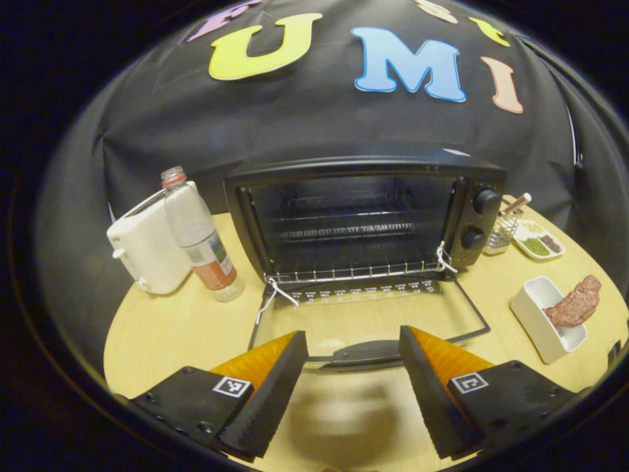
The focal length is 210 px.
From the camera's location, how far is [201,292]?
1.134 feet

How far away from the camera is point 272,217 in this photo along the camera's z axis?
30.9 centimetres

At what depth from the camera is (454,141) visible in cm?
47.0

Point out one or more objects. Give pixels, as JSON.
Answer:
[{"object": "clear plastic bottle", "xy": [200, 242]}]

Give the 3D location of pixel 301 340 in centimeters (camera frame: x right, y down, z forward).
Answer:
(-1.2, 8.4, 13.3)

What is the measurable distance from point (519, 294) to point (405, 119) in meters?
0.543

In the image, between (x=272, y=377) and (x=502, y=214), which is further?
(x=502, y=214)

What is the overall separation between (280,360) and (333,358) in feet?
0.403

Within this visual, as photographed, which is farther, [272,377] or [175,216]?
[175,216]

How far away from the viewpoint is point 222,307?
30.6 centimetres

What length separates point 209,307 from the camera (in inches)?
12.20

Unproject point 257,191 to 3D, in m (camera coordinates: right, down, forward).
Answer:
(-0.071, -0.061, 0.246)

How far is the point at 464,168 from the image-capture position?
178 mm

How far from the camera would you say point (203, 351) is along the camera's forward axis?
0.755 ft

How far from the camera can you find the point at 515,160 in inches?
17.91

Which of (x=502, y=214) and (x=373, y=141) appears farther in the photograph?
(x=373, y=141)

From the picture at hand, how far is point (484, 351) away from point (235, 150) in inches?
27.49

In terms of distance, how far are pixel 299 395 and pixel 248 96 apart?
678mm
